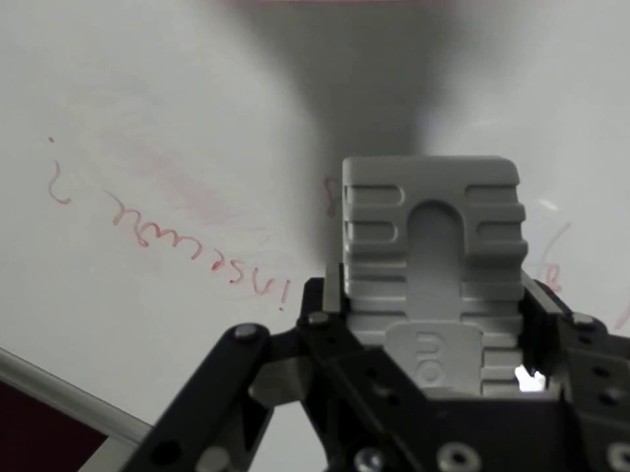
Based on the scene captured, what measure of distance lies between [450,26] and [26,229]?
27.4 cm

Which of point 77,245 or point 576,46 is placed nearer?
point 576,46

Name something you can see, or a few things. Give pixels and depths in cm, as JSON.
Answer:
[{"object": "grey ribbed eraser", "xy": [435, 181], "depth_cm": 14.6}]

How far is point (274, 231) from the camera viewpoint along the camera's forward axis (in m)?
0.278

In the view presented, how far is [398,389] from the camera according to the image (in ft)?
0.301

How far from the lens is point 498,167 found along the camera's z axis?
0.147m

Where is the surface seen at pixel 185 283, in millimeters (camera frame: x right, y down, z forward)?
(-80, 29, 301)

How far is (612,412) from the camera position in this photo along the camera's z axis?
0.082m

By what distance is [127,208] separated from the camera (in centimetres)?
28.9

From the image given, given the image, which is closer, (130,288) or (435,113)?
(435,113)

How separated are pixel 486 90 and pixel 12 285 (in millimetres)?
315

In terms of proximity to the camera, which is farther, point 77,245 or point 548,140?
point 77,245

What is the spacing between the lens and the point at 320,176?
0.261 m

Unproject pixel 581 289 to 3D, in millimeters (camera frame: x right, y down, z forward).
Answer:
(147, 30, 258)

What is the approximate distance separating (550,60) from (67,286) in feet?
1.016

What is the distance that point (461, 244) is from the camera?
0.143 m

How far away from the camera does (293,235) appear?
27.7 centimetres

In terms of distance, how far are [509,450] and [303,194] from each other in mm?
198
